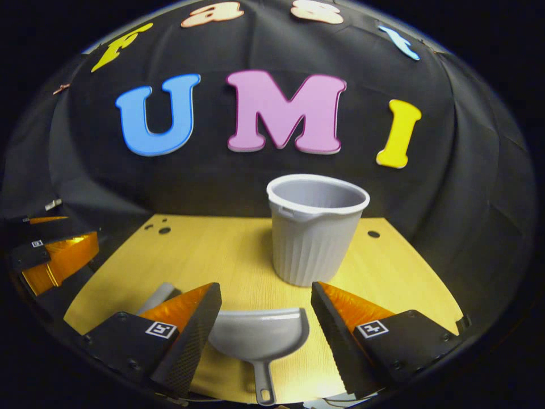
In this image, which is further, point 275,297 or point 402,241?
point 402,241

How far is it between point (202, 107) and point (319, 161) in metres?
0.40

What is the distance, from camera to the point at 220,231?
2.157 feet

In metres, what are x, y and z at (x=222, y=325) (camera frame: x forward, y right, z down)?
(0.291, -0.101, 0.286)

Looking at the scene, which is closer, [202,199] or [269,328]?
[269,328]

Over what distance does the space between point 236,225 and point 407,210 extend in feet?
2.44

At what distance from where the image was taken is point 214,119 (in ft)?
1.49

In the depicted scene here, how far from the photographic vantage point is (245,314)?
1.049ft

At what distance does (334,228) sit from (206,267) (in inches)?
14.99

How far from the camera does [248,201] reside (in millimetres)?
630

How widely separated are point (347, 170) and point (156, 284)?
0.70 m

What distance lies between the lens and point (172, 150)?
497 mm

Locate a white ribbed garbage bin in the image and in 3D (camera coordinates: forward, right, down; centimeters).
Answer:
[317,236], at (30.9, 7.9, 6.3)

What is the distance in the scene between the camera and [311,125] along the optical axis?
0.47 metres

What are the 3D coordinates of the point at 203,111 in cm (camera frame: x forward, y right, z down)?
(43.7, -19.6, -30.8)

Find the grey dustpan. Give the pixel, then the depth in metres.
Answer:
(259, 338), 0.265 metres

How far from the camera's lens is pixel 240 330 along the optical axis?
0.925 ft

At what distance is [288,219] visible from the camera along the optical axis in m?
0.31

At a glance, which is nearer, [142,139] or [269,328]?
[269,328]
